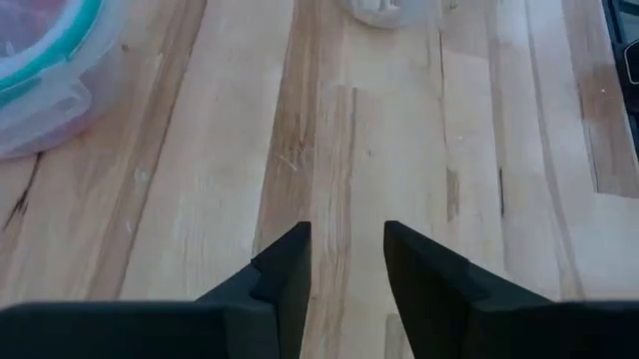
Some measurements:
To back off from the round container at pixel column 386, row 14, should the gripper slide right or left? Left
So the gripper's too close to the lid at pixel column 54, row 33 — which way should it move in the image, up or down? Down
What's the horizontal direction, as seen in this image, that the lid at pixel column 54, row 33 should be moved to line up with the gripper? Right
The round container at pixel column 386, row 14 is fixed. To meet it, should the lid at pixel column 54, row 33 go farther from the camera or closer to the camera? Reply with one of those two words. Farther
